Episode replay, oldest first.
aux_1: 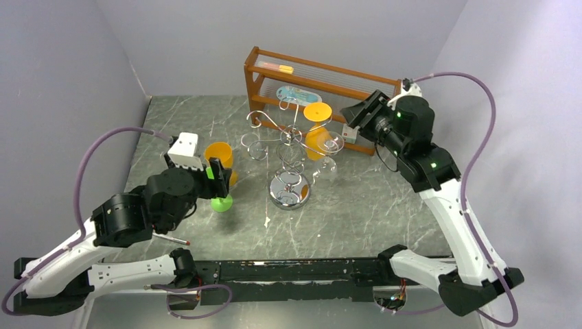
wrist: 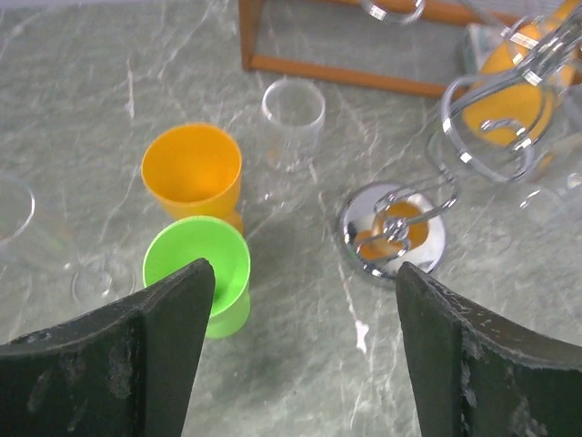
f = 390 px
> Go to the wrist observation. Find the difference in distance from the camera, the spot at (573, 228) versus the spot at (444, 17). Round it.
3 in
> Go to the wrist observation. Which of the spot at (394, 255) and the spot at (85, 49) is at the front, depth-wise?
The spot at (394, 255)
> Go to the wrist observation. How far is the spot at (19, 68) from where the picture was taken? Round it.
23 in
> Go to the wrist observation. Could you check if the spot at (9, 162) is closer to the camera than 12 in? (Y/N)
N
